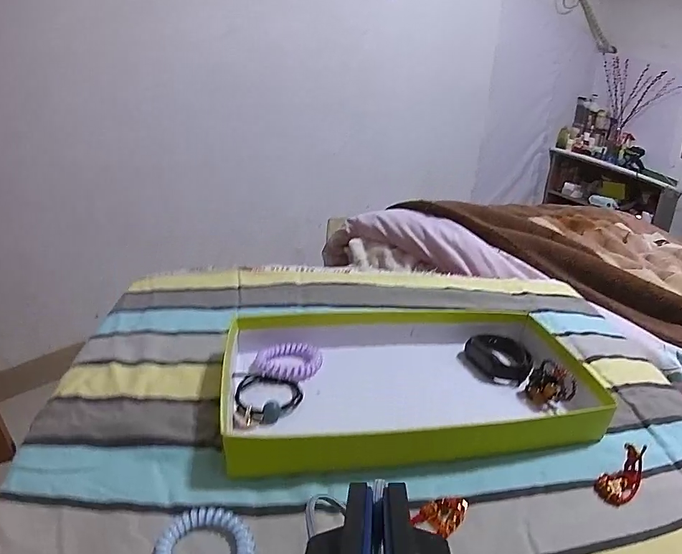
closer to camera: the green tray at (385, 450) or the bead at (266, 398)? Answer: the green tray
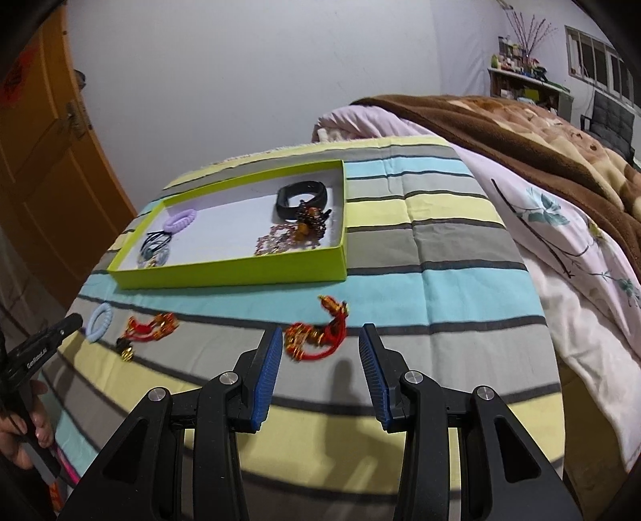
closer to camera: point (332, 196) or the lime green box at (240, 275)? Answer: the lime green box at (240, 275)
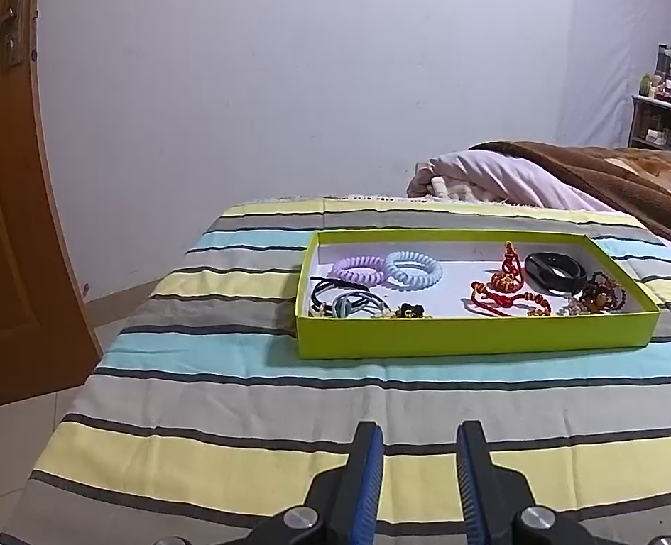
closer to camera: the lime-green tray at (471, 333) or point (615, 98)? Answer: the lime-green tray at (471, 333)
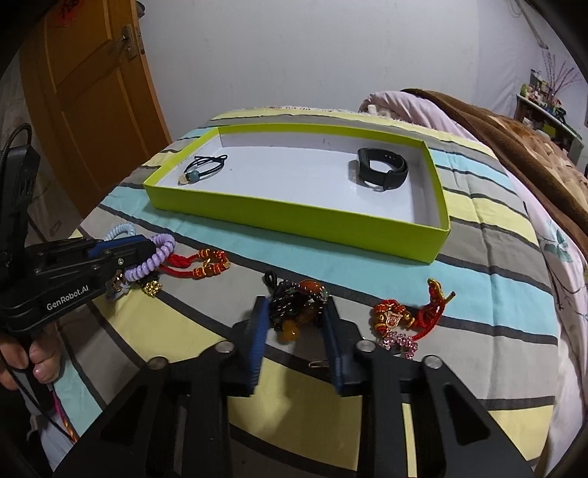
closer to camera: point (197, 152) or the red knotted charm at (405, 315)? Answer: the red knotted charm at (405, 315)
